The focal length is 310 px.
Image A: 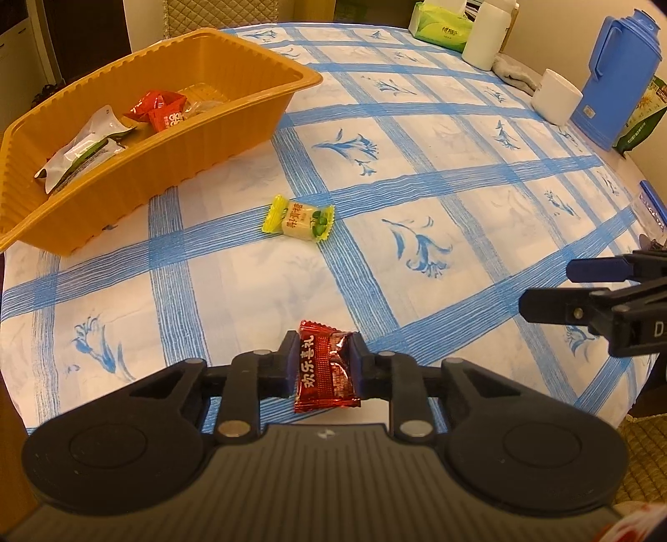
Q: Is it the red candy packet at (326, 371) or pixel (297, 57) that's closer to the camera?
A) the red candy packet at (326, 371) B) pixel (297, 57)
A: A
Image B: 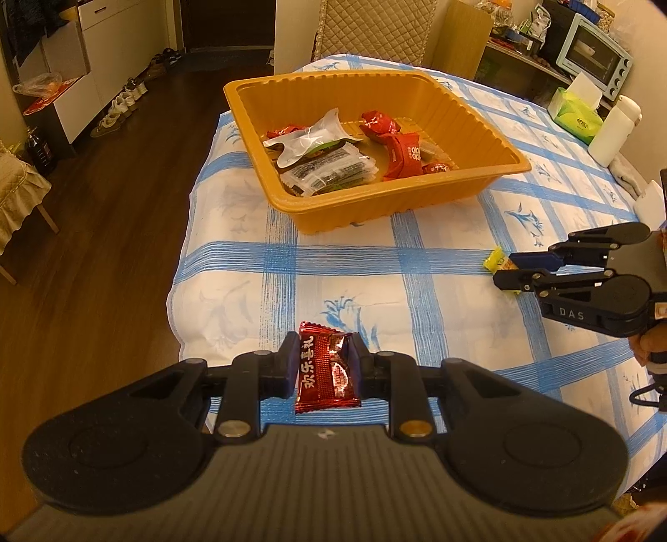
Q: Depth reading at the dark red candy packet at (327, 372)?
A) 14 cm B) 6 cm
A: A
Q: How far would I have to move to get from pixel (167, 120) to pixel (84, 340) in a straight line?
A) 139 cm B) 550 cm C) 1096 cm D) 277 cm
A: A
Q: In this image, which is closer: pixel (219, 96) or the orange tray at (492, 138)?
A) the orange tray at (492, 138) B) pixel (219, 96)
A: A
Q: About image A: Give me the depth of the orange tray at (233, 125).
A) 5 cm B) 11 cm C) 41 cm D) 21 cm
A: D
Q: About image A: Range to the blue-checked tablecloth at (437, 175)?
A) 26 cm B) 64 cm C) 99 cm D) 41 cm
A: A
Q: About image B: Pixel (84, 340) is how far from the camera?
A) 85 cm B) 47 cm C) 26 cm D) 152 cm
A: A
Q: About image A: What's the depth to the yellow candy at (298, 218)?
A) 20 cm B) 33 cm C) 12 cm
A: A
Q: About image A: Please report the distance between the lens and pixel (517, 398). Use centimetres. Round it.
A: 6 cm
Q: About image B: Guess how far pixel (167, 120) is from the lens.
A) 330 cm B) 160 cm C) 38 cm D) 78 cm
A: B
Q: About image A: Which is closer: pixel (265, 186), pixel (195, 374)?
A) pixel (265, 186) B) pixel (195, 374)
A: B
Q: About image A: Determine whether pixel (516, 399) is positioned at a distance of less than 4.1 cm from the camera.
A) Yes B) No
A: B
